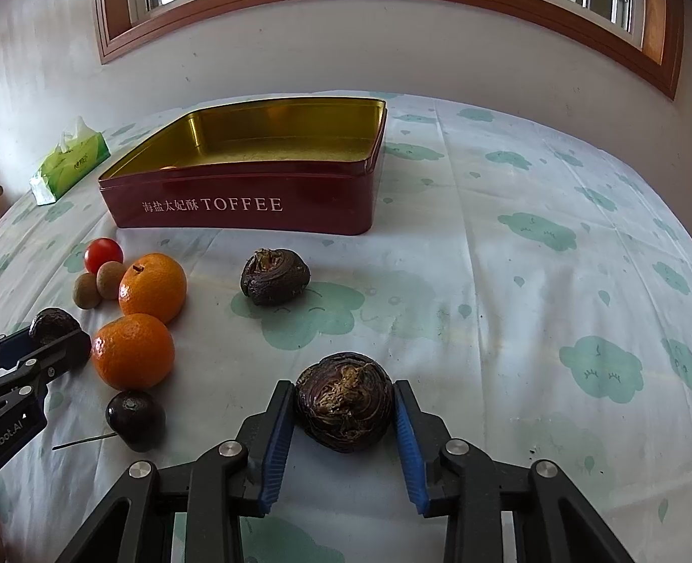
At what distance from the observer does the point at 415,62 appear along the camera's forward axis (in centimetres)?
51.6

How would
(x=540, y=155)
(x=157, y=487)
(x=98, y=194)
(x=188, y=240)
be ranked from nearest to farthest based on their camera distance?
(x=157, y=487)
(x=188, y=240)
(x=98, y=194)
(x=540, y=155)

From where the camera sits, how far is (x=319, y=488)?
0.098 meters

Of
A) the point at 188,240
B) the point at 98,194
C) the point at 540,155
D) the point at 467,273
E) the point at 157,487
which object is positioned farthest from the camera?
the point at 540,155

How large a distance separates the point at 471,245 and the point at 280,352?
13.8 centimetres

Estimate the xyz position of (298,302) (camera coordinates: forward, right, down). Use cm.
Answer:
(16.3, -2.5, 1.1)

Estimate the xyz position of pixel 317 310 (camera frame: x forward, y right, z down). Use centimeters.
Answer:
(15.8, -1.5, 1.5)

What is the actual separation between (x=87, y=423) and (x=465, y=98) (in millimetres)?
749

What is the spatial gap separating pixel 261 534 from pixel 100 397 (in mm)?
111

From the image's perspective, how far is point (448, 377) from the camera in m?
0.131

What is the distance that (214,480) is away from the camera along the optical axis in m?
0.059

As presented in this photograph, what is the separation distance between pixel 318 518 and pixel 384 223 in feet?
0.587

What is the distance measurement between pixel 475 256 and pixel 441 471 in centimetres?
14.9

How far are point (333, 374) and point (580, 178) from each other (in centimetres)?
40.6

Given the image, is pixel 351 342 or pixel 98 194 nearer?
pixel 351 342

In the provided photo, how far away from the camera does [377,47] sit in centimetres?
51.0

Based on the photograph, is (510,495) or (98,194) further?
(98,194)

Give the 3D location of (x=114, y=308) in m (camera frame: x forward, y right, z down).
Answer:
(0.160, -0.151, 0.014)

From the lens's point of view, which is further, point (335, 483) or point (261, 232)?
point (261, 232)

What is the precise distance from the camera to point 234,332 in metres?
0.149

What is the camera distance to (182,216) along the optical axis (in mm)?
208

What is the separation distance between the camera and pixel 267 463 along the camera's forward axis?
69 millimetres

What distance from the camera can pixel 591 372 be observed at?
126 mm
